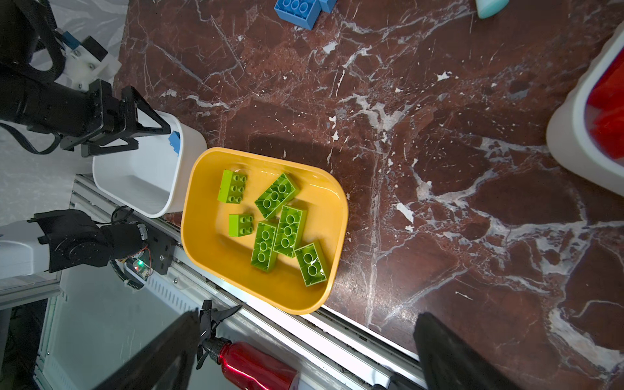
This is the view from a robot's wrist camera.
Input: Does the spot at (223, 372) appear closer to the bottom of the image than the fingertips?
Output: Yes.
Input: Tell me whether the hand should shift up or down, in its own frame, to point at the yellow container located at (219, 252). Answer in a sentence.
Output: The gripper should go down.
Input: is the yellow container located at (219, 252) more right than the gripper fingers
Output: no
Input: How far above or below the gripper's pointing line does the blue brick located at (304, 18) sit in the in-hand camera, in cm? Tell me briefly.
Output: Should be 16 cm up.
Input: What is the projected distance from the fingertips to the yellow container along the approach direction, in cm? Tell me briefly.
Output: Approximately 22 cm.
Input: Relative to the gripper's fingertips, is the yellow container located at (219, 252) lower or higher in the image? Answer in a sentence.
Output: The yellow container located at (219, 252) is higher in the image.
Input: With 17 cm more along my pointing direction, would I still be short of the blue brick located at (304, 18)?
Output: yes
